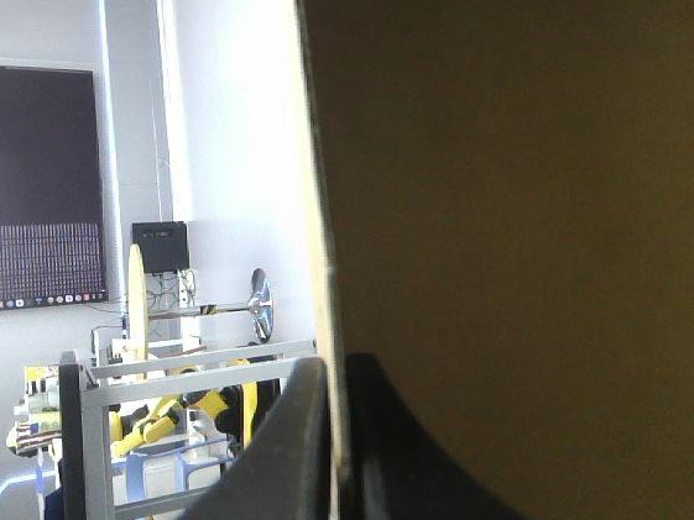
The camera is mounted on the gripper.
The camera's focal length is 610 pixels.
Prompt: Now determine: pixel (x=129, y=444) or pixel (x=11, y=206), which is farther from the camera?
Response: Pixel (x=11, y=206)

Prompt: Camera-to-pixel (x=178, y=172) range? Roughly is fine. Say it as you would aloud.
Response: Fifteen feet

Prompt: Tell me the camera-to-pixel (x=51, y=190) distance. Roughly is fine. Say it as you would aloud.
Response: Fourteen feet

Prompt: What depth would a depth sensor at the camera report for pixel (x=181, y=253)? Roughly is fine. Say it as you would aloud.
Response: Fifteen feet

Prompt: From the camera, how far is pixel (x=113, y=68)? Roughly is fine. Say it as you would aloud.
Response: Fifteen feet

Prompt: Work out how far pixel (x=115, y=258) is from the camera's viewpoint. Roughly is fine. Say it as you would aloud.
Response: Fifteen feet

